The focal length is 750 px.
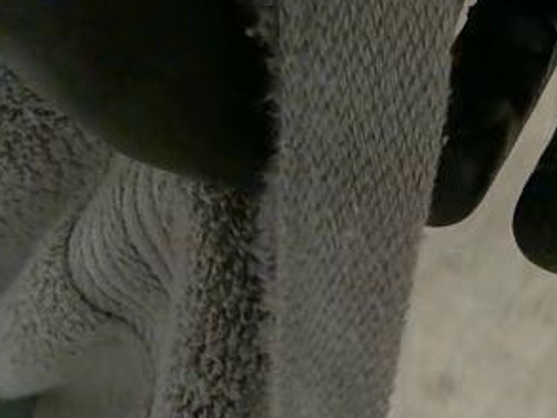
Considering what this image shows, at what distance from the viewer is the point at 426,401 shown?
732mm

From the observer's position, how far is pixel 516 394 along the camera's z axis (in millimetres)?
685

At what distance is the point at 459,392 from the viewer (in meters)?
0.714

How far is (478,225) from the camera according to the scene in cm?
71.5

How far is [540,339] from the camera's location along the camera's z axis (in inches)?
26.65

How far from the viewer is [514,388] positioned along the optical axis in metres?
0.687

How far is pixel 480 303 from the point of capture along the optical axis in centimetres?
71.0

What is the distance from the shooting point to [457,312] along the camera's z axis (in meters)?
0.721

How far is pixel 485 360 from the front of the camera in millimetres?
703
